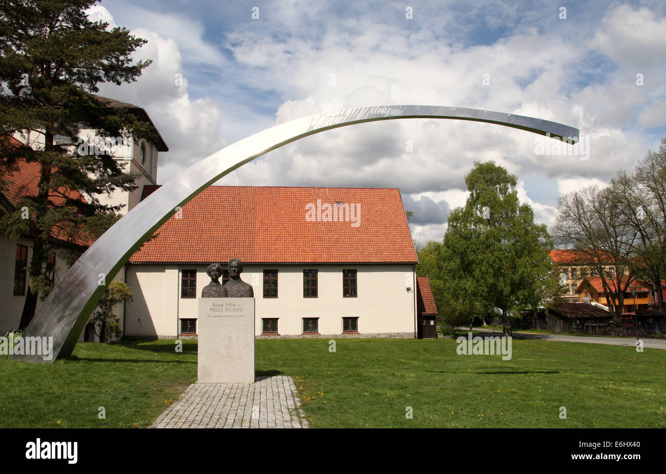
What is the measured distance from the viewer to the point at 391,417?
25.6 feet

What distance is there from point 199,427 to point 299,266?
24.0m

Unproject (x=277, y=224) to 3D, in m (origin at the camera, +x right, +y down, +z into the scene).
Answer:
(-3.66, -0.82, 32.97)

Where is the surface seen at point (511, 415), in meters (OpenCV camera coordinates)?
(2.95, 2.94, 8.19)

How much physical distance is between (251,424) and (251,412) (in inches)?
32.2

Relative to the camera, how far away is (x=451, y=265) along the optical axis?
32.9 metres

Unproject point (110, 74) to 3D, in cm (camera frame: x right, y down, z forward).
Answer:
(-770, -564, 1716)

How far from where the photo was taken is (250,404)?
28.5ft

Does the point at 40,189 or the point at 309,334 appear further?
the point at 309,334

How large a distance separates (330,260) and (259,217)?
6052 millimetres

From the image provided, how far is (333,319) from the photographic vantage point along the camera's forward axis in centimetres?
3083

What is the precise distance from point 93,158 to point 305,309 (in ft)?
56.8

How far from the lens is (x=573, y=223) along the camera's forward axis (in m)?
45.1

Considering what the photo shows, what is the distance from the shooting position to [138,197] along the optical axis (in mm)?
33469

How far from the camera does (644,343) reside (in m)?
32.8

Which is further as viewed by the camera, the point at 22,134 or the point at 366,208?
the point at 366,208

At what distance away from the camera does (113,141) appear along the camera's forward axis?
20.4m

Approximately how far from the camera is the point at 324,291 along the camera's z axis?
102 feet

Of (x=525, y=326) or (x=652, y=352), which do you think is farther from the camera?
(x=525, y=326)

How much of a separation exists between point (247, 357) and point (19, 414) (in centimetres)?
464
